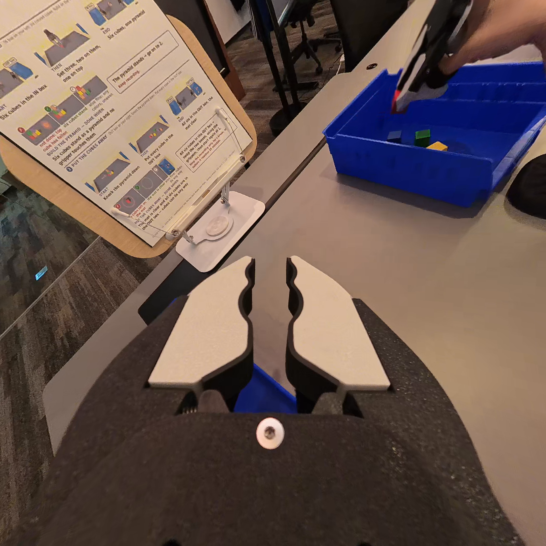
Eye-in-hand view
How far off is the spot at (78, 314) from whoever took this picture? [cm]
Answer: 186.1
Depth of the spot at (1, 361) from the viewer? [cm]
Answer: 194.7
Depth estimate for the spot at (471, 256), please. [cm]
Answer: 34.1
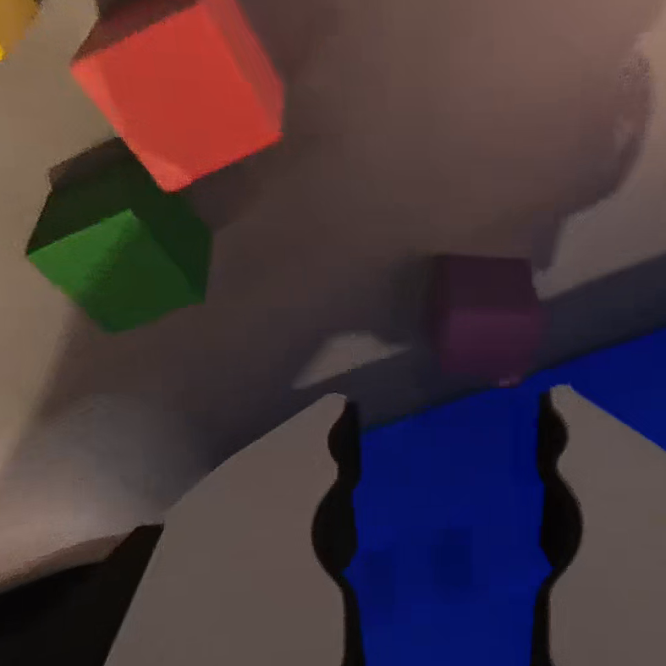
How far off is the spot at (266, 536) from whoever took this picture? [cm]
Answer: 9.2
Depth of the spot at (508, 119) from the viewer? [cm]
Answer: 16.1
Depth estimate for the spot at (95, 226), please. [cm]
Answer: 15.0
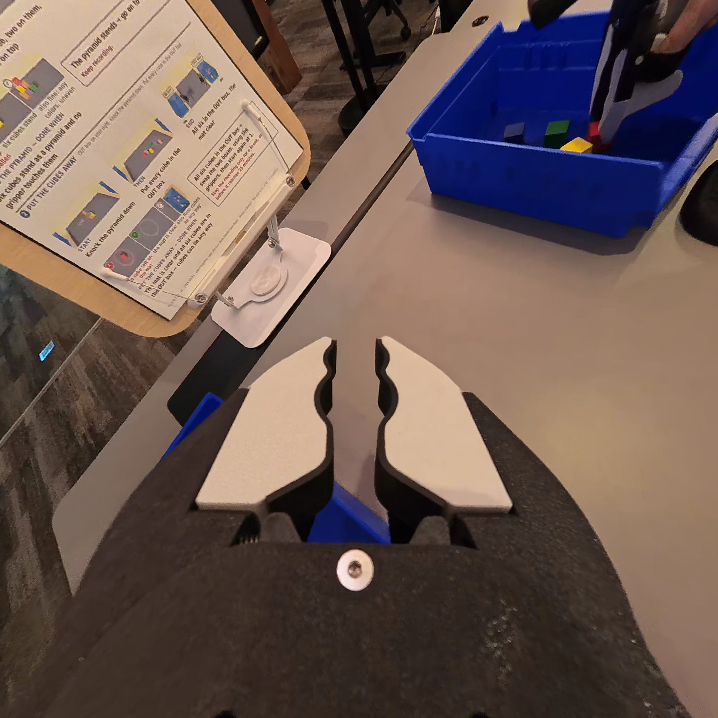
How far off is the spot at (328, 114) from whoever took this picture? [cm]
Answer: 214.2
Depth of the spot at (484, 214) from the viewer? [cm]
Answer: 42.7
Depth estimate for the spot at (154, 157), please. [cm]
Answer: 32.1
